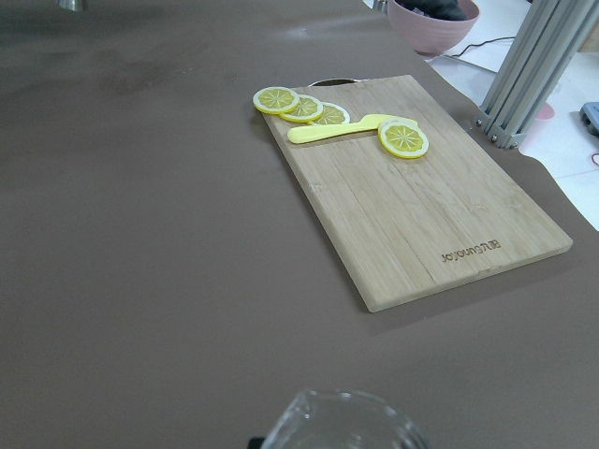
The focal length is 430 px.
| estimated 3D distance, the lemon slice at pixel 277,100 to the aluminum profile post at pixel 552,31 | 313 mm |
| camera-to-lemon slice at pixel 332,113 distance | 536 mm |
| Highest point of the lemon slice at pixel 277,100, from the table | 28 mm |
